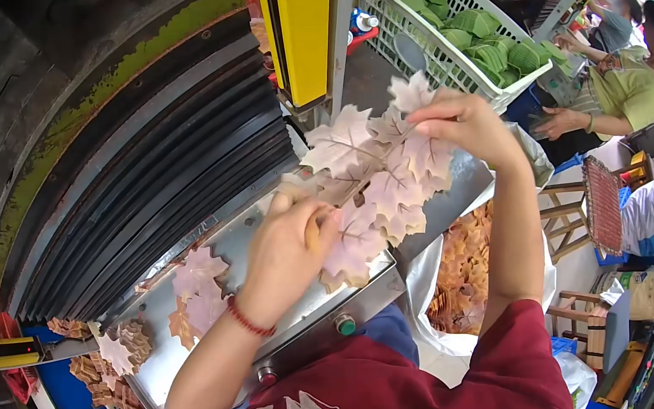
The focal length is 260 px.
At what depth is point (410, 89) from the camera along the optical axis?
0.987 feet

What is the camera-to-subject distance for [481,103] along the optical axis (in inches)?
8.71

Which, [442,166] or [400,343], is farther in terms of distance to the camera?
[400,343]

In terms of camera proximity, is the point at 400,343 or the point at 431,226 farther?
the point at 400,343

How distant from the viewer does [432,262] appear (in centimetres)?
52.3

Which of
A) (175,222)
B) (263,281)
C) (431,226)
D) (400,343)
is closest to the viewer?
(263,281)

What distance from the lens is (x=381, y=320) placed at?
0.446 metres

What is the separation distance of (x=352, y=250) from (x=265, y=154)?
0.162 meters

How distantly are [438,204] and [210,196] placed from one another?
32.8cm

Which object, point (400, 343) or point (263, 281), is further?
point (400, 343)

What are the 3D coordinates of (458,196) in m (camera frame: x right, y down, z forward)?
(0.212, -0.015, 0.381)

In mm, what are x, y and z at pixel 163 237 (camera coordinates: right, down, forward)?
(-223, 41, 301)

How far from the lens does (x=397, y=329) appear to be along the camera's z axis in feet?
1.459

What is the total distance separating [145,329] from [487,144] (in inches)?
21.91

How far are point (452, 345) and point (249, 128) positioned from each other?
1.990ft

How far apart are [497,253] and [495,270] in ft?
0.080

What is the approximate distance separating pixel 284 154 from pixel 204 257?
0.630 ft

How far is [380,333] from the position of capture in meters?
0.416

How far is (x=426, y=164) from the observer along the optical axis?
12.64 inches

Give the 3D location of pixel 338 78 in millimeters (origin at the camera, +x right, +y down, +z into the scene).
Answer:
(8, -98, 185)

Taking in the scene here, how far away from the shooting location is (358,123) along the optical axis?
0.262 metres

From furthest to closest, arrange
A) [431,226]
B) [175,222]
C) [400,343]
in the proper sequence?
[400,343], [431,226], [175,222]

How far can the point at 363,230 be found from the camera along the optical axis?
0.310m
